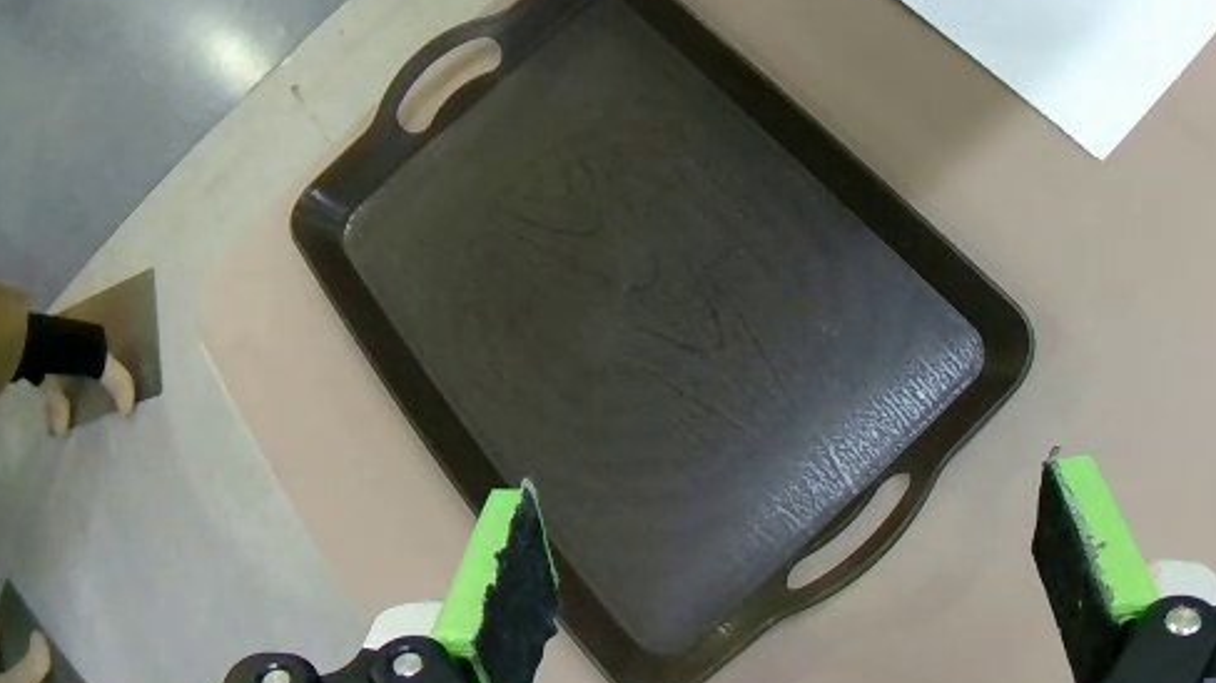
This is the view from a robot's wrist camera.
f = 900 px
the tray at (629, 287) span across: 29.1 centimetres
